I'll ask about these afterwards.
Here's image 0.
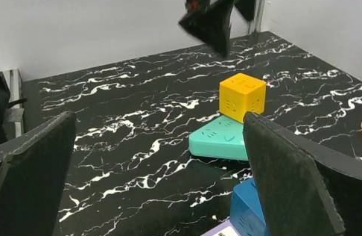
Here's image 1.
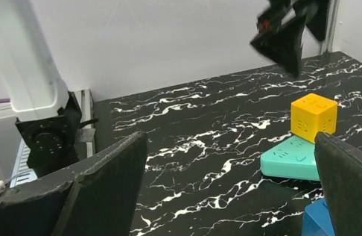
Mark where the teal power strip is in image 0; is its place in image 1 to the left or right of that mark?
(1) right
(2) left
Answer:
(1)
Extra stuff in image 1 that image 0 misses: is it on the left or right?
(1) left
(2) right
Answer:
(1)
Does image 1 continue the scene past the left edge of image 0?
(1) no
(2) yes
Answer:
(2)
